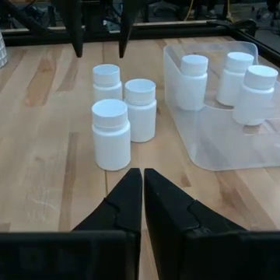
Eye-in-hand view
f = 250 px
The point at column 268, row 193 is at a depth of 25.8 cm.
The point at column 42, row 128 lies at roughly 34.6 cm from the camera.
By my estimate, the point at column 66, row 108 is 38.9 cm from the camera.
The estimated depth of the point at column 258, row 206 from the camera is 24.4 cm.
The distance from the camera to the point at column 21, row 102 is 40.4 cm.
Of the point at column 11, row 175 and the point at column 32, row 217, the shallower in depth is the point at column 32, row 217.
In the real scene, the point at column 32, row 217 and the point at column 21, row 102 are separated by 24.1 cm, point to point.
